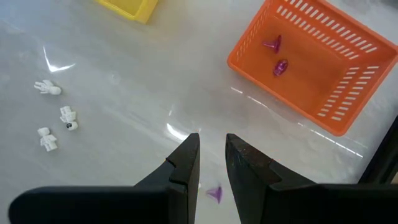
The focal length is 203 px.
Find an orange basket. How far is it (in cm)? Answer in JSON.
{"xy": [339, 118], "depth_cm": 23.3}
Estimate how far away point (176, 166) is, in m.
0.07
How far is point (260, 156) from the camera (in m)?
0.08
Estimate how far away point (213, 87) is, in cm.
28.1
